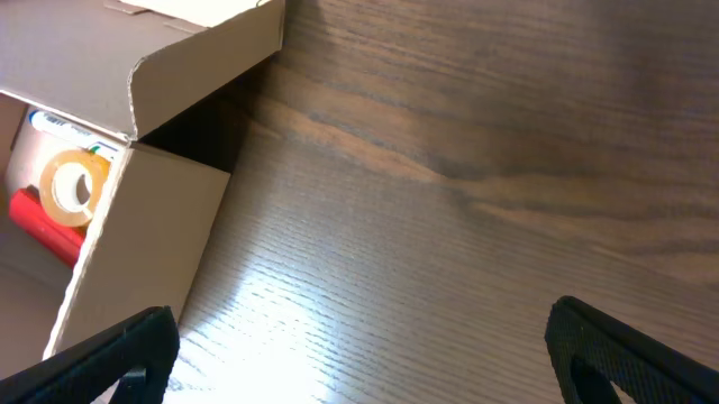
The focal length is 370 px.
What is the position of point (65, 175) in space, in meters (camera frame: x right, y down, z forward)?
(-0.215, -0.018, 0.267)

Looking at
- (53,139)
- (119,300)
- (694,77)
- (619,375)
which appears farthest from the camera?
(53,139)

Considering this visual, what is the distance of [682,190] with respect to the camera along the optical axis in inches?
8.61

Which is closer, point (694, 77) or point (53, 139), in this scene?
point (694, 77)

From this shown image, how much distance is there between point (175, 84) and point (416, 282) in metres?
0.180

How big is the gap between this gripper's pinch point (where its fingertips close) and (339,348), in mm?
165

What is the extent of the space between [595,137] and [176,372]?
32.8 centimetres

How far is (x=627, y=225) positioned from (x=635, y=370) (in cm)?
19.2

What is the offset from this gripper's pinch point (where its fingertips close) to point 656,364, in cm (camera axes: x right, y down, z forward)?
(5.4, -0.6, -3.0)

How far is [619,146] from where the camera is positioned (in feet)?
0.739

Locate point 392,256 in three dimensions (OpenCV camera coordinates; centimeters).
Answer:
(2.4, 3.7, 24.4)

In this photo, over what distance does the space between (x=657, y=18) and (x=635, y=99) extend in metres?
0.052

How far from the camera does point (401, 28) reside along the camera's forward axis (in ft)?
0.821

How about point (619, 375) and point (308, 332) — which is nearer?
point (619, 375)

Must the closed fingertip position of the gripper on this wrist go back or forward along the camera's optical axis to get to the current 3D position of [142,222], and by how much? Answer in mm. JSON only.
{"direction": "forward", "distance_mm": 95}

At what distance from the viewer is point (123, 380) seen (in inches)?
3.04

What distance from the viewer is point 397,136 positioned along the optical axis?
247 millimetres

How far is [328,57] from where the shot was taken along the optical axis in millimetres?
257

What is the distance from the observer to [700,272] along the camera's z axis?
21.5cm

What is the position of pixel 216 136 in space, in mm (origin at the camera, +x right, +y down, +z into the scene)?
(-103, -47, 267)

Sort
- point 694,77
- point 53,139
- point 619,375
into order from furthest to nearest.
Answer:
point 53,139, point 694,77, point 619,375

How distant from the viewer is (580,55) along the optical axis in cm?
23.2

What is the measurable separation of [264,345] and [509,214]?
0.188 m

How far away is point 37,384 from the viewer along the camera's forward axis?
0.178 feet

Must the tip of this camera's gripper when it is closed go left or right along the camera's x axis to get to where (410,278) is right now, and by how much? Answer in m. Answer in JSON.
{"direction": "right", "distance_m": 0.036}

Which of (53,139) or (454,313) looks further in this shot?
(53,139)

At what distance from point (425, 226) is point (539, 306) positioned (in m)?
0.087
